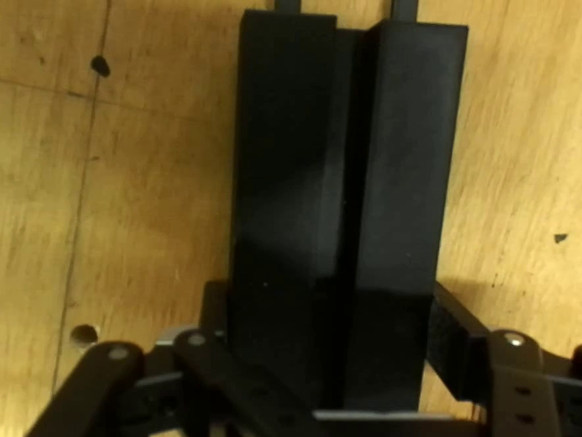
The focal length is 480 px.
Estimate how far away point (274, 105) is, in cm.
13.2
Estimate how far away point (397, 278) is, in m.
0.146
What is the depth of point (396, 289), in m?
0.147
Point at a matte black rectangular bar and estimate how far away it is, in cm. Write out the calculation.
Position in the image: (411, 53)
Edges: (355, 211), (441, 221)
Span in pixels = √((441 - 355)² + (221 - 211)²) = 87 px
Physical span ≈ 2.6 cm
Depth = focal length · physical span / span in pixels = 480 · 2.6 / 87 = 14.3 cm
